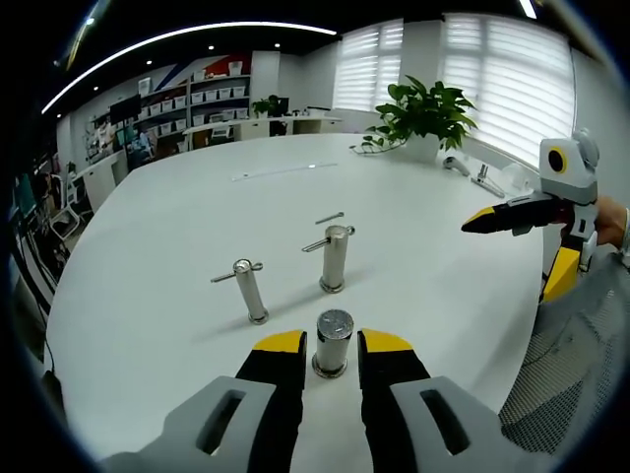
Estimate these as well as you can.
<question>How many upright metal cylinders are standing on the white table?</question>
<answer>Three.</answer>
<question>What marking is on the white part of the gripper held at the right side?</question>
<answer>It has a black circle with a yellow ring around it.</answer>
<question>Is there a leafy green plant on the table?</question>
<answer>Yes, near the window.</answer>
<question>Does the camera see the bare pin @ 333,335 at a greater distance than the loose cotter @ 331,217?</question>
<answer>No.</answer>
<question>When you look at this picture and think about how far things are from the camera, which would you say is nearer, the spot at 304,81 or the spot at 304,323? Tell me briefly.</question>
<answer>I'd say the spot at 304,323.</answer>
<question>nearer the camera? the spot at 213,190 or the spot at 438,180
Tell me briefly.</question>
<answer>The spot at 213,190 sits closer.</answer>
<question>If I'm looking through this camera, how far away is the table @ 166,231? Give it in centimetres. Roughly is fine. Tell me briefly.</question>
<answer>Roughly 26 cm.</answer>
